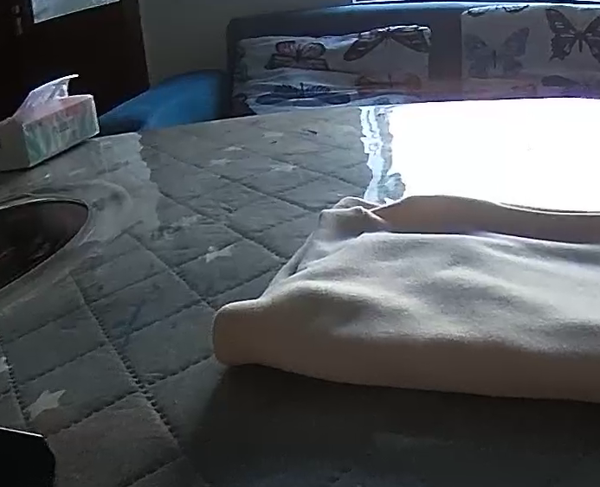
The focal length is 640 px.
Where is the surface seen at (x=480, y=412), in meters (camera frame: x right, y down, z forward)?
(0.066, 0.062, 0.226)

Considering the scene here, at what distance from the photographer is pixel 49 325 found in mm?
346

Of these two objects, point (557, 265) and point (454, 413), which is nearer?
point (454, 413)

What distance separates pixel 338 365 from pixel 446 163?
0.294m

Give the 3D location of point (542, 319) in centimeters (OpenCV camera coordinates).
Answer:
(9.1, 2.8, 22.8)

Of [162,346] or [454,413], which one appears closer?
[454,413]

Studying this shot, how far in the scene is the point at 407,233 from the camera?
0.340m

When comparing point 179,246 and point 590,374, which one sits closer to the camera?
point 590,374

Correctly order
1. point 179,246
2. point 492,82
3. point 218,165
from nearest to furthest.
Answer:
point 179,246, point 218,165, point 492,82

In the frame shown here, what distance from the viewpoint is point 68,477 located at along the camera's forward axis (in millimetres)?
228

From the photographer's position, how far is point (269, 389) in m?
0.260

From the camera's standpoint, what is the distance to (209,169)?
0.570 m

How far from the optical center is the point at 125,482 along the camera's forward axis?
0.222m

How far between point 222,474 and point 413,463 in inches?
2.70

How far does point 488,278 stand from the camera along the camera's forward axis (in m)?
0.264

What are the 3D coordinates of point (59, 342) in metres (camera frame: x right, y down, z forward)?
(-0.131, 0.048, 0.327)

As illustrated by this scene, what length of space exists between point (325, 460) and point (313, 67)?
184.0cm

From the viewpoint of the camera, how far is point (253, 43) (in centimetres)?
201.8

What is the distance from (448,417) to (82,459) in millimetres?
145

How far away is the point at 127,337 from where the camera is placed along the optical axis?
0.319 metres

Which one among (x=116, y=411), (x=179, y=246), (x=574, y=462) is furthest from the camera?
(x=179, y=246)

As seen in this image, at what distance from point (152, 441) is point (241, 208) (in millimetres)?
249

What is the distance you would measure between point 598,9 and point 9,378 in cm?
195.1
